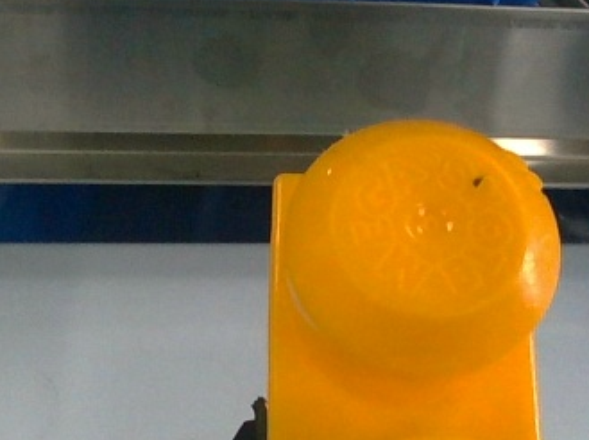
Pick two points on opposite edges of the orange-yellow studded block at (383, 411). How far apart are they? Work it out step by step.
Physical size ≈ 2.8 cm
Endpoints: (267, 411), (537, 411)
Size in the image = 537 - 267 = 270 px
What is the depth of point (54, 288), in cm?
43.6
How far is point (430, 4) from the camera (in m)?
0.319
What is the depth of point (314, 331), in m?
0.075
